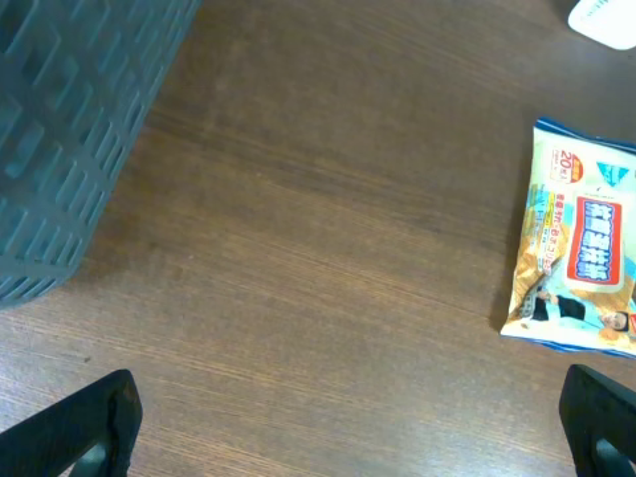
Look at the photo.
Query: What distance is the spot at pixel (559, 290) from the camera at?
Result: About 37.0 centimetres from the camera.
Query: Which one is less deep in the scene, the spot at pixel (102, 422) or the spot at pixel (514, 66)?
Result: It's the spot at pixel (102, 422).
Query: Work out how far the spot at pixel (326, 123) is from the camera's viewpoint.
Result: Depth: 40.5 centimetres.
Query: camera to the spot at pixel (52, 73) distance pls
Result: 20.1 centimetres.
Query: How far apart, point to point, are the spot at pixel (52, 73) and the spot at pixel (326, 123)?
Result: Around 24.3 centimetres, point to point.
